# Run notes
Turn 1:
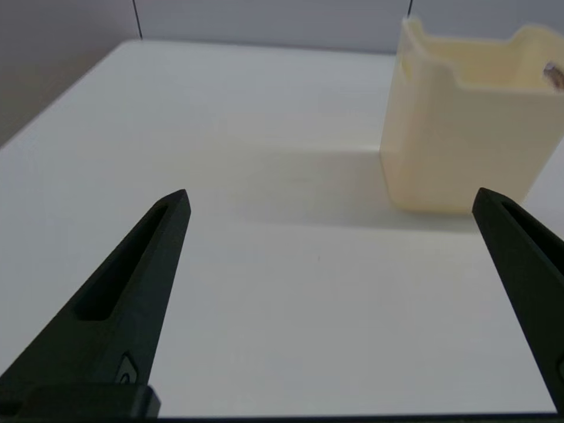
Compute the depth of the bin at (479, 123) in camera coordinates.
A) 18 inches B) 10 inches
B
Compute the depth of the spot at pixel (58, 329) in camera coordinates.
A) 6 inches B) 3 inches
B
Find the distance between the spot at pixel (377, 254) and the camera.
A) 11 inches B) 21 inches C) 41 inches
A
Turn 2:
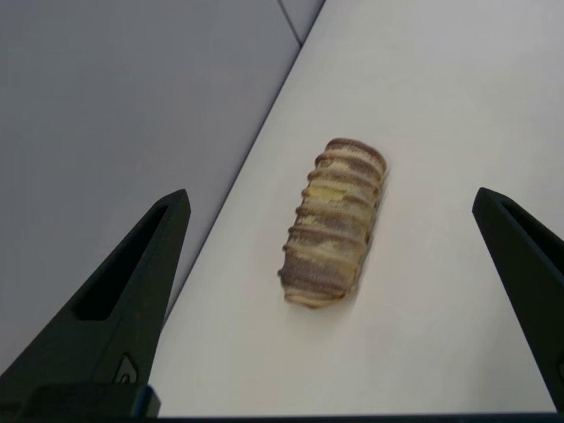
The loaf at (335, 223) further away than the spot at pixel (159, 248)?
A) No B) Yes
B
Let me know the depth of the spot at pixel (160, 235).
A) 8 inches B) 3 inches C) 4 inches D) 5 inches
C
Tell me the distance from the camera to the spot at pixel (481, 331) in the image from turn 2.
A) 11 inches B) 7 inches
A
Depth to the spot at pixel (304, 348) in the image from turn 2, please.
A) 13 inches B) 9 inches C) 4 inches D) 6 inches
A
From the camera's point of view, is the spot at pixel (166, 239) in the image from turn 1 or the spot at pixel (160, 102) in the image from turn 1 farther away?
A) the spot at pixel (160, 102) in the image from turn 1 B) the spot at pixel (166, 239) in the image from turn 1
A
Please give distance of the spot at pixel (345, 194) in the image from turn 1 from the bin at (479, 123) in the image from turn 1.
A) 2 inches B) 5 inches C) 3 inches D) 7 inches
B
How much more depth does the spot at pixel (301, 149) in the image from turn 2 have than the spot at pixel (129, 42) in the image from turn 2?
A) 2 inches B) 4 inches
B
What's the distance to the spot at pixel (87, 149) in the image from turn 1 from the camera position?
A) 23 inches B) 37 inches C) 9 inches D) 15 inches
D
